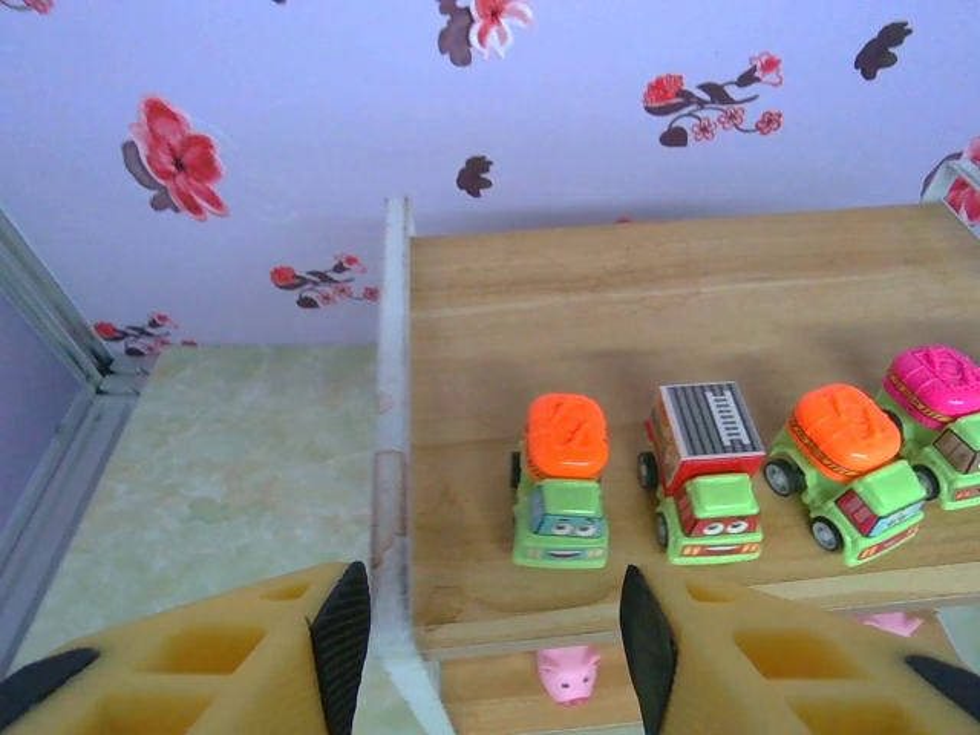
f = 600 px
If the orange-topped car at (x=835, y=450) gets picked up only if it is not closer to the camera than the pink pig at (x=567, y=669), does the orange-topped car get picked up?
no
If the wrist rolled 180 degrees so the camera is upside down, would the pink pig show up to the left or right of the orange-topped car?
right
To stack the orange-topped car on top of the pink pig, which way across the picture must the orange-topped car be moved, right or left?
left
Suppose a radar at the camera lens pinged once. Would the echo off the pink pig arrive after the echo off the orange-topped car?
yes
